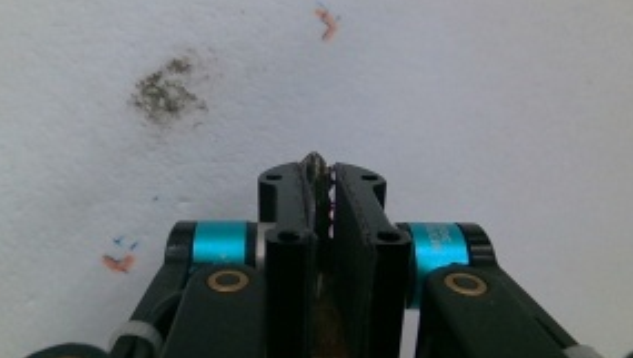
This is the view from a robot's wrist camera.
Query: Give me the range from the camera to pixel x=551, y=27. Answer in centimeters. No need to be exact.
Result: Approx. 17 centimeters
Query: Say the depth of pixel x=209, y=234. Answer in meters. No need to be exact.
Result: Approx. 0.09 meters
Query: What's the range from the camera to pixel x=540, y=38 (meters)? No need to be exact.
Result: Approx. 0.16 meters
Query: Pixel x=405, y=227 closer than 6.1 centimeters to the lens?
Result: No
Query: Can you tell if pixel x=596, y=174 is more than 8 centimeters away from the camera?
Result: Yes
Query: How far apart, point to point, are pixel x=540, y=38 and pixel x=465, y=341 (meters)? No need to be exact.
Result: Approx. 0.13 meters
